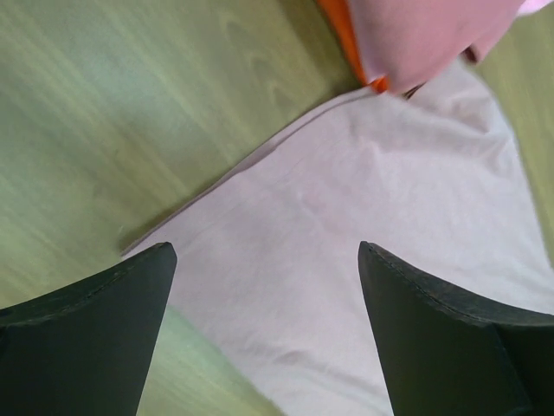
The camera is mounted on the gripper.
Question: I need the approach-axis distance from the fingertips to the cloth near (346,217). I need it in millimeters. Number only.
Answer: 92

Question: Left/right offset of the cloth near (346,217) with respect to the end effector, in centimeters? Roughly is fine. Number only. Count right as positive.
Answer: +6

